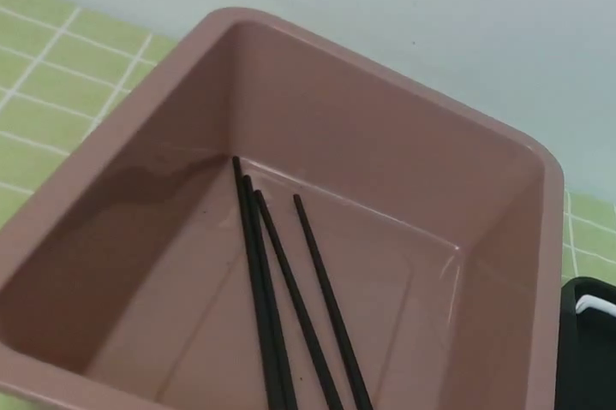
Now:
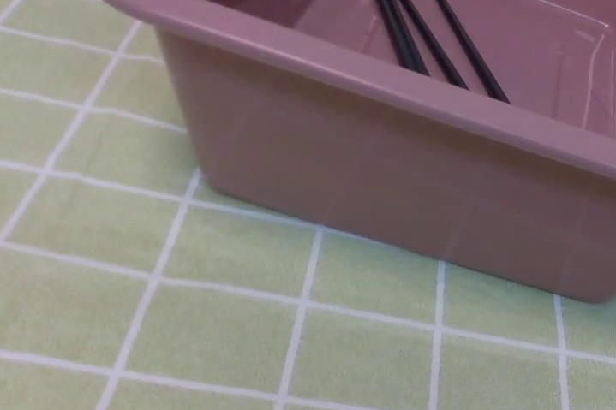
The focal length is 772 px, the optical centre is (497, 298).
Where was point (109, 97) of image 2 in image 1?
out of view
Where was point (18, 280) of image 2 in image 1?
out of view
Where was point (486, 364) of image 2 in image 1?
out of view
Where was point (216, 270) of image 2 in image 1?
out of view
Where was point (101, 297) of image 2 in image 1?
out of view
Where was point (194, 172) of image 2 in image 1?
out of view
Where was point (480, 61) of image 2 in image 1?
[331, 293]
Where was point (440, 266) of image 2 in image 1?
out of view
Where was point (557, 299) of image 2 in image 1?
out of view
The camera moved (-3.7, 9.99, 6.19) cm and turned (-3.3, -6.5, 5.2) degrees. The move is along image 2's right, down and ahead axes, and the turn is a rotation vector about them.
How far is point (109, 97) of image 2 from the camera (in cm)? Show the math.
Same point in image 1: out of view, so can't triangulate
Depth by eye ≈ 30.5 cm
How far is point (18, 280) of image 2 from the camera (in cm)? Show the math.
Same point in image 1: out of view, so can't triangulate
Depth by eye ≈ 24.0 cm
